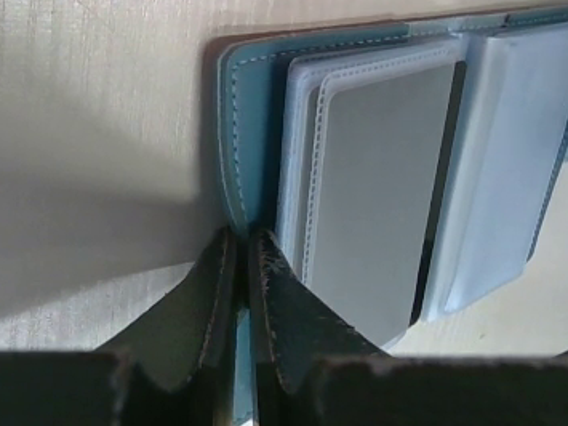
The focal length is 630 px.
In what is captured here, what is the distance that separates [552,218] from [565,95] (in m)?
0.079

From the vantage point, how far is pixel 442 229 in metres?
0.203

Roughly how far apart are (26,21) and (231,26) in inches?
1.69

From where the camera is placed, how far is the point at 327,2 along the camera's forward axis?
14.2 cm

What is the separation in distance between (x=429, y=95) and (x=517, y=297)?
16.1 centimetres

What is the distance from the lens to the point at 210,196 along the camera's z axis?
148mm

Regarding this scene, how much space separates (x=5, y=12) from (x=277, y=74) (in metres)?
0.059

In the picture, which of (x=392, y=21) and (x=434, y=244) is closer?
(x=392, y=21)

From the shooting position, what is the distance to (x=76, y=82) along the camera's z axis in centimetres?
11.4

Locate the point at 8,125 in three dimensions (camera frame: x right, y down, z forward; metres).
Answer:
(-0.049, -0.016, 0.110)

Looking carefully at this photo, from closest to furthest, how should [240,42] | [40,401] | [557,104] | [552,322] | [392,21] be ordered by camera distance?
[40,401]
[240,42]
[392,21]
[557,104]
[552,322]

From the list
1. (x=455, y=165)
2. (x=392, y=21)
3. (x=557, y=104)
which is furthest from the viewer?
(x=557, y=104)

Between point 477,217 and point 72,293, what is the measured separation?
135 mm

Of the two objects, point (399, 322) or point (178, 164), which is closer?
point (178, 164)

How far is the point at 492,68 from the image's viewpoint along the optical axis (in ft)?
0.586

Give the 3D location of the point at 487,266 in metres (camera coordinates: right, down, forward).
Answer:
(0.074, 0.019, 0.236)

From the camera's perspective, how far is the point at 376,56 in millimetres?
149

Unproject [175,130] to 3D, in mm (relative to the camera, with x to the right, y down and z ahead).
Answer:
(-23, -18, 133)

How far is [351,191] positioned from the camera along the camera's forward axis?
164 mm

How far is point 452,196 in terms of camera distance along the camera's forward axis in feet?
0.646

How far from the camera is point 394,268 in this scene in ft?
0.640

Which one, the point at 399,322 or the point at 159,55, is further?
the point at 399,322

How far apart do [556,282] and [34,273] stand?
0.270m
